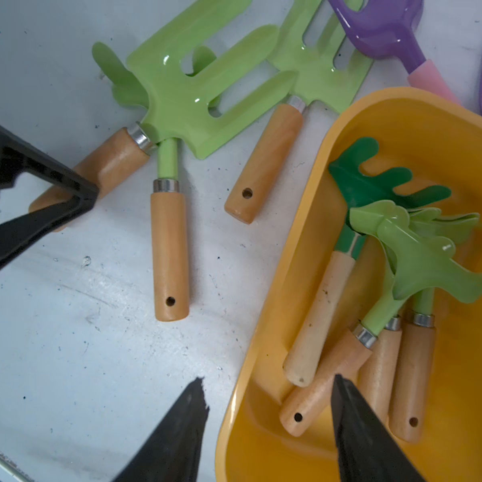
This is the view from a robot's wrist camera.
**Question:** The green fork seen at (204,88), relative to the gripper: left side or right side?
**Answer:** That's left.

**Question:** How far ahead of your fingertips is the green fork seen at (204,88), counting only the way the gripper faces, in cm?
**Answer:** 14.0 cm in the pointing direction.

